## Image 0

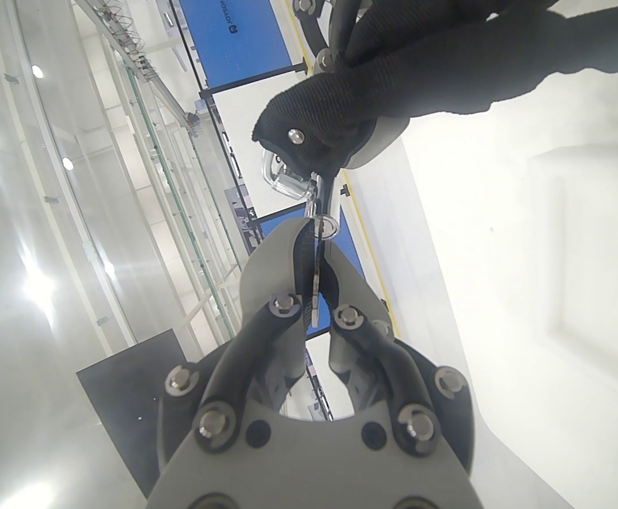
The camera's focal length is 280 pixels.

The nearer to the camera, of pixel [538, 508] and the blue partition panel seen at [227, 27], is pixel [538, 508].
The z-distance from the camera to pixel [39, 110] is 3.75 metres.
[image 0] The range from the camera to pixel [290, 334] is 0.09 metres.
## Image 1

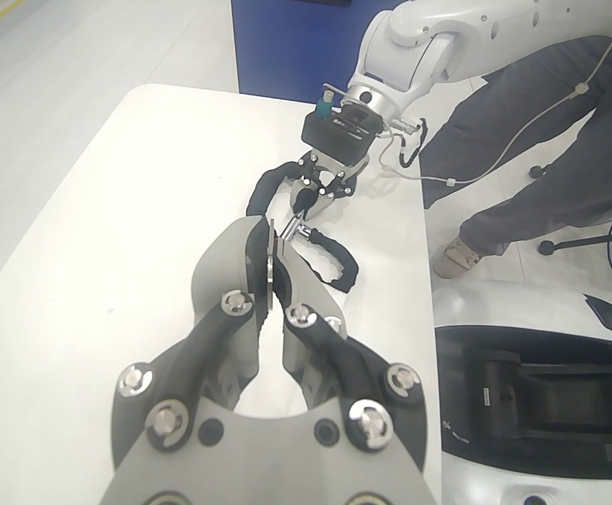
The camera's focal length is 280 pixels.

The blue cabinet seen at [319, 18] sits 0.58 metres from the camera.
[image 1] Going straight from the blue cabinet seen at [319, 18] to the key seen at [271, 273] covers 0.70 metres.
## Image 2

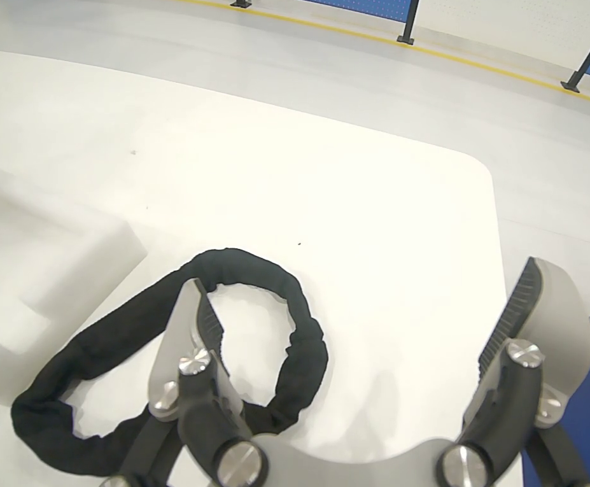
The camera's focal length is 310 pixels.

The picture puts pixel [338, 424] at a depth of 0.22 metres.
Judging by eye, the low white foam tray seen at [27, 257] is 0.31 metres from the camera.
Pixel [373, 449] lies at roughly 0.21 metres from the camera.
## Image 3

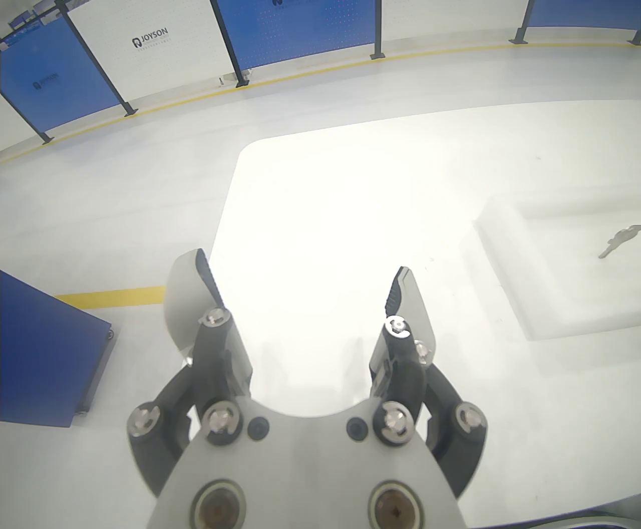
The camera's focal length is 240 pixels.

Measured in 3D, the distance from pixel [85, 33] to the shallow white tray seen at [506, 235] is 3.77 metres.
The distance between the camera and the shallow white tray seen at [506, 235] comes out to 0.28 metres.
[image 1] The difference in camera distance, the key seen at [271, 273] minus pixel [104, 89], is -1.29 metres.
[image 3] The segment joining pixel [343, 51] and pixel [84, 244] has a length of 2.87 metres.
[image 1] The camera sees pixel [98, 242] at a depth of 0.37 metres.
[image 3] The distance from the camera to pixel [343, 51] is 2.34 metres.
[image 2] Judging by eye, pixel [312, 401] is 0.23 metres from the camera.
